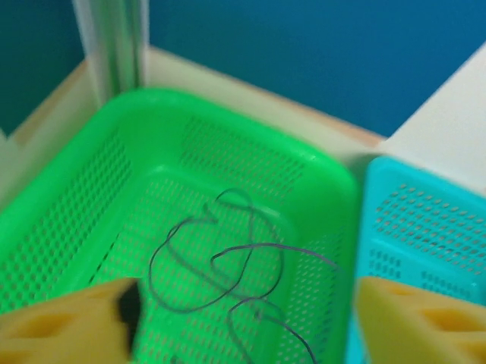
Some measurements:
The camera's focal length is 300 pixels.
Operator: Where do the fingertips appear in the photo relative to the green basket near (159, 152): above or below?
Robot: Below
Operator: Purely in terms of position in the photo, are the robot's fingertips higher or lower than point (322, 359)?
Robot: Higher
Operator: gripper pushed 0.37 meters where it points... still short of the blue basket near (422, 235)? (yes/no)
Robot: No
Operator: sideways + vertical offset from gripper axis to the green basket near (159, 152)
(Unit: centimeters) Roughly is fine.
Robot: Left by 10 centimeters / down by 4 centimeters
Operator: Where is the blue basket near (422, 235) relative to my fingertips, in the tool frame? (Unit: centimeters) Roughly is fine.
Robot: Right by 21 centimeters / down by 14 centimeters / forward by 22 centimeters
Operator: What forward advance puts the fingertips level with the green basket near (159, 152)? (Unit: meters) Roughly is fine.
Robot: 0.25 meters
